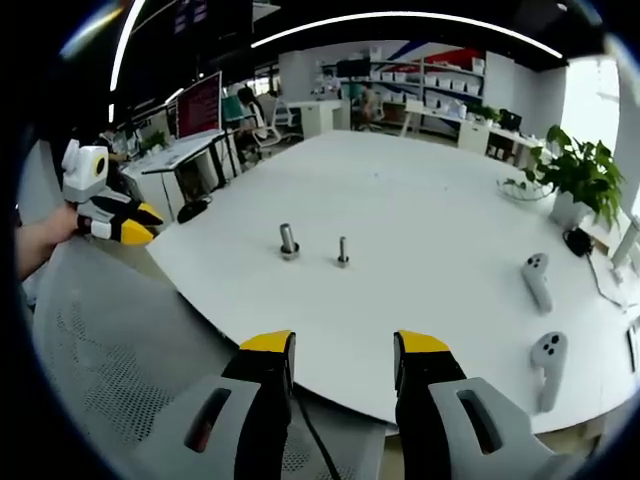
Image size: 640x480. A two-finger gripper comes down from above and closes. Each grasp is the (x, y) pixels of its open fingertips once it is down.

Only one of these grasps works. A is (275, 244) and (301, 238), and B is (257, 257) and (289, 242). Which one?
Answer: A

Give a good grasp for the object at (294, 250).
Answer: [[272, 248], [303, 233]]

